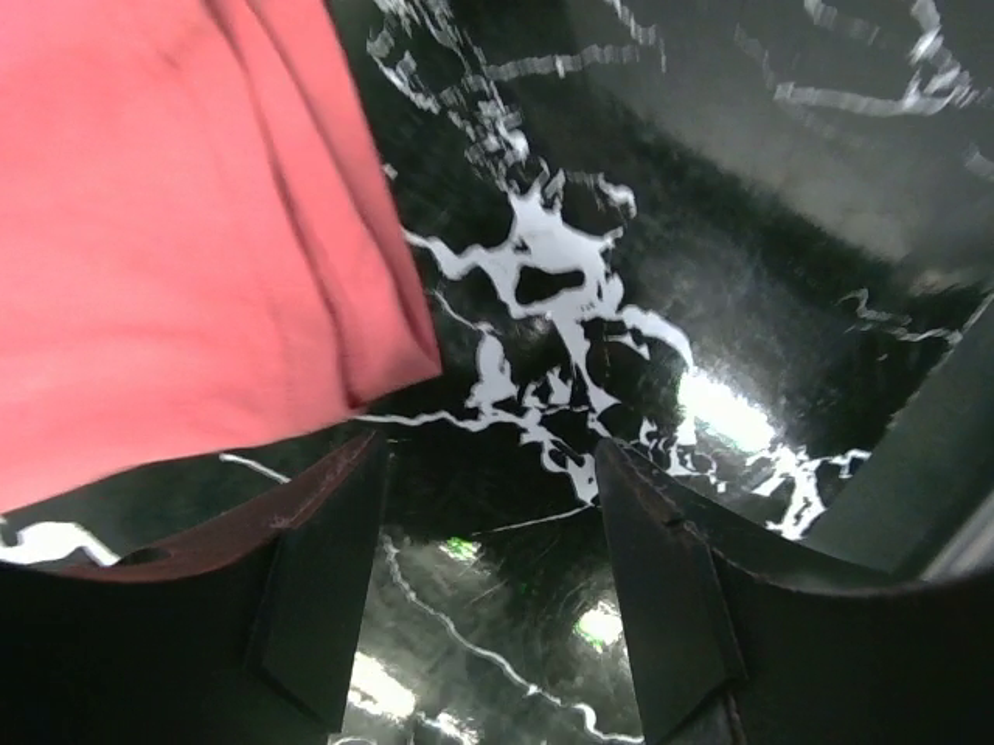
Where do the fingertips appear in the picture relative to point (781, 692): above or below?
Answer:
Above
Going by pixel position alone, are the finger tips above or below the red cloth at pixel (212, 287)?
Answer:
Below
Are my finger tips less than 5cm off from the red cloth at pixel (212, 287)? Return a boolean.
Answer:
False
